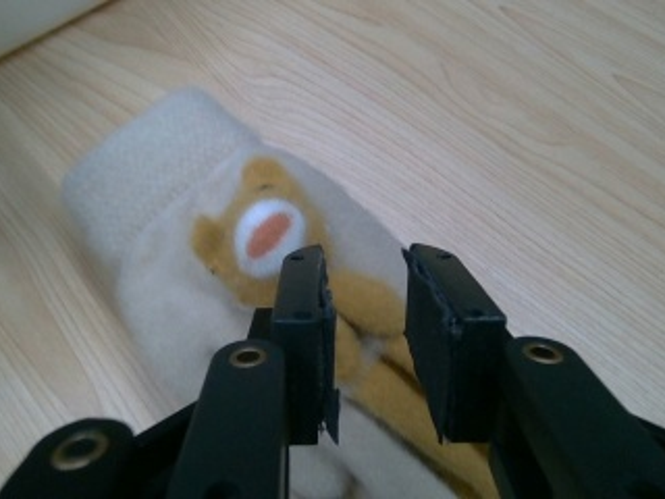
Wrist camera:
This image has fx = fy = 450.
the spot at (620, 331) camera range ... 0.18 metres
Euclidean distance the spot at (231, 252) to the spot at (377, 462) ... 0.08 metres
line length the spot at (526, 414) to the spot at (620, 331) ... 0.15 metres
